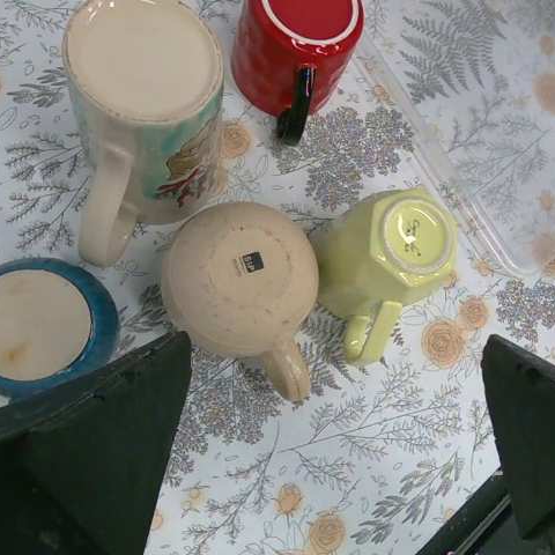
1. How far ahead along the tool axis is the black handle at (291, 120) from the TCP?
In the gripper's forward direction, the gap from the tips to the black handle at (291, 120) measures 9.5 inches.
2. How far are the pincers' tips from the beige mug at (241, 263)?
Measured at the fingertips, my distance to the beige mug at (241, 263) is 6.0 inches.
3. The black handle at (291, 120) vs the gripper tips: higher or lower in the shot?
The black handle at (291, 120) is higher in the shot.
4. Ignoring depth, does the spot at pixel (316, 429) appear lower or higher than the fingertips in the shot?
The spot at pixel (316, 429) is lower in the shot.
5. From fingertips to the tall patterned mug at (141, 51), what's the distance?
The separation between the fingertips and the tall patterned mug at (141, 51) measures 7.3 inches.
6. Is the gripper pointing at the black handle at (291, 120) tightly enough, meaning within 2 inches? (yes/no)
No
